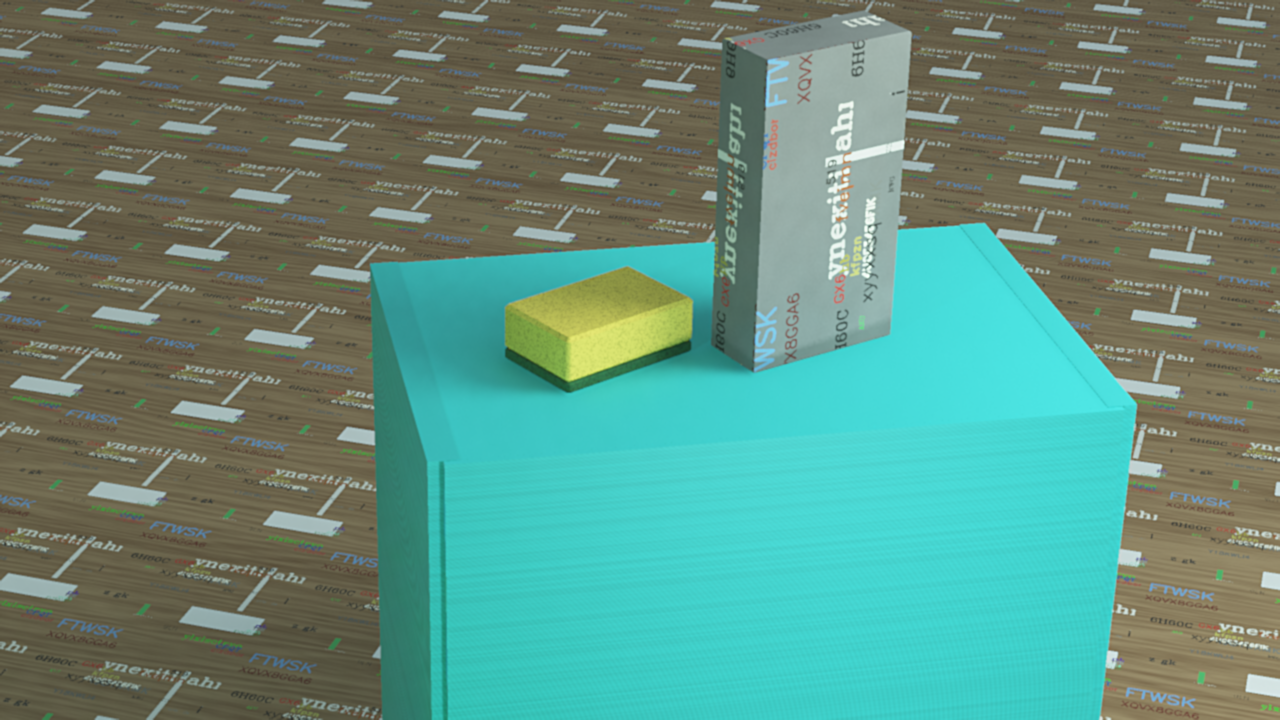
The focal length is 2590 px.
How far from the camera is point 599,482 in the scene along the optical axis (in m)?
1.299

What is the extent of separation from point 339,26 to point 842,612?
82.49 inches

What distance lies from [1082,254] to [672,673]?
4.762 ft

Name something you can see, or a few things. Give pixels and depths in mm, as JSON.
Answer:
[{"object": "sponge", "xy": [598, 328], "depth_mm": 1348}]

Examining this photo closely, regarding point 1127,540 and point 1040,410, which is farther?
point 1127,540

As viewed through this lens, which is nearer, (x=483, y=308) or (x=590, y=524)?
(x=590, y=524)

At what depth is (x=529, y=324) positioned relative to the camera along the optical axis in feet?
4.455

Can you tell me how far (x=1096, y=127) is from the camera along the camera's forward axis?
3051 mm

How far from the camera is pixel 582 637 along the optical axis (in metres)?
1.337

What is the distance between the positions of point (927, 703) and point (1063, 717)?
0.269ft

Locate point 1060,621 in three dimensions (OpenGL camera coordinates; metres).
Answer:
(0.227, -0.141, -1.397)

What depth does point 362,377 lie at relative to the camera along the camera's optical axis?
241.8cm

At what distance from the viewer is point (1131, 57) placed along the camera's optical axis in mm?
3278

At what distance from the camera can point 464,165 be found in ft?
9.517

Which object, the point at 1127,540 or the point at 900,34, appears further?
the point at 1127,540

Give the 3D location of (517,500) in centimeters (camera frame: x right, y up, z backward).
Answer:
(-6.1, -7.0, -129.4)

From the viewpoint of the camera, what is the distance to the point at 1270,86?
10.471ft

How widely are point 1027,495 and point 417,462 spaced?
319mm
